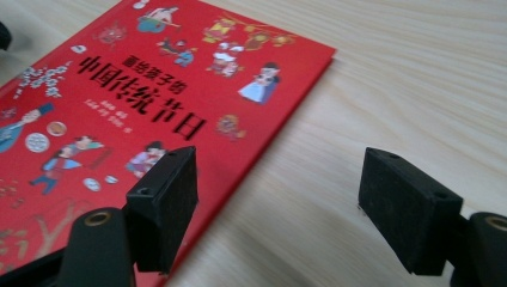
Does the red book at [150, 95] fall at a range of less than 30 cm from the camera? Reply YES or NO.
YES

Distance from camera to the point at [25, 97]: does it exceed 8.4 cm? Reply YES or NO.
YES

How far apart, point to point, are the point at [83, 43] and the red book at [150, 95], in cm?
8.2 cm

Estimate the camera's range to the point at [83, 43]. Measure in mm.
187 mm

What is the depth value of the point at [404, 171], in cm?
7.5 cm

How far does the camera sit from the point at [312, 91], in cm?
15.6 cm

